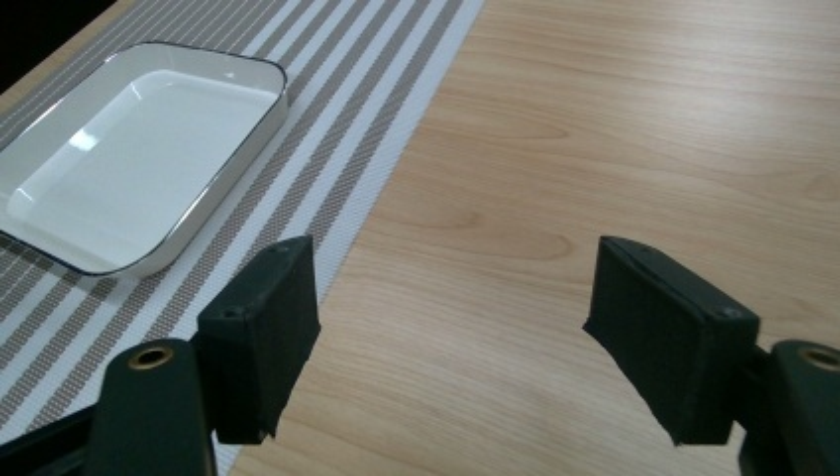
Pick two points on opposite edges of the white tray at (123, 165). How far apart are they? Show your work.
Actual size ~ 15.3 cm
Opposite edges: (47, 255), (209, 52)
Size in pixels = sqrt((209 - 47)**2 + (255 - 52)**2) = 260 px
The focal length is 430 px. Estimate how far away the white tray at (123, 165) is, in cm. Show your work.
Depth = focal length * actual size / size in pixels = 430 * 15.3 / 260 = 25.3 cm
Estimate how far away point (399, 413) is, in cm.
15.7
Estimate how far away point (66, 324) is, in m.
0.202
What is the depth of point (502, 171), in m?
0.208
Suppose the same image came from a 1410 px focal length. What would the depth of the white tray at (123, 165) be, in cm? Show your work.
Depth = focal length * actual size / size in pixels = 1410 * 15.3 / 260 = 83.0 cm
